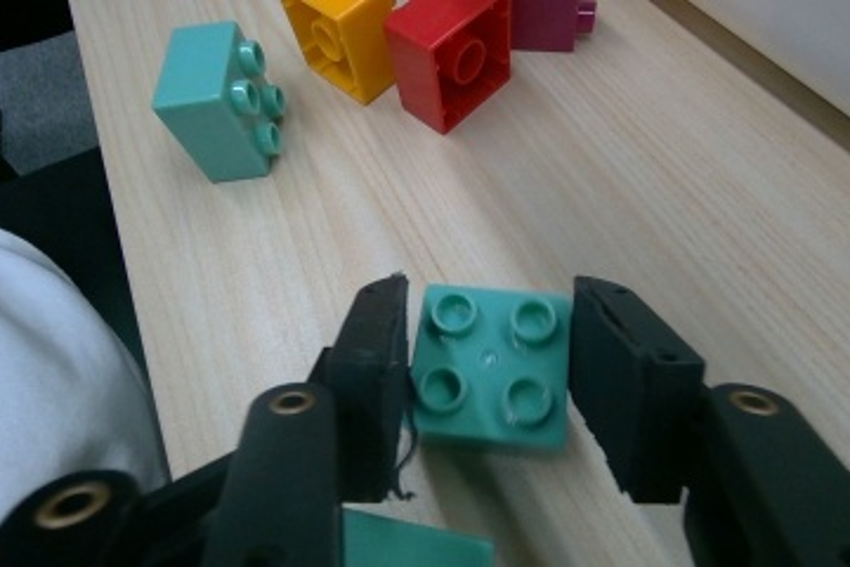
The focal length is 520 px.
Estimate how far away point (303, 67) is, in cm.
17.9
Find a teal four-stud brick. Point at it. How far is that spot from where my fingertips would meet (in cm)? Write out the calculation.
Where the fingertips would meet: at (486, 313), depth: about 11.2 cm
Teal four-stud brick: at (492, 367), depth: about 9.3 cm
Ahead = object depth - fingertip depth = 9.3 - 11.2 = -1.9 cm
Right of the fingertips: about 0.0 cm
Down from the fingertips: about 0.9 cm
Straight-line distance = sqrt(ahead^2 + right^2 + down^2) = sqrt((-1.9)^2 + 0.0^2 + 0.9^2) = 2.1 cm
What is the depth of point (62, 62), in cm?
121.8
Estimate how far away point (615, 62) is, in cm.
16.4
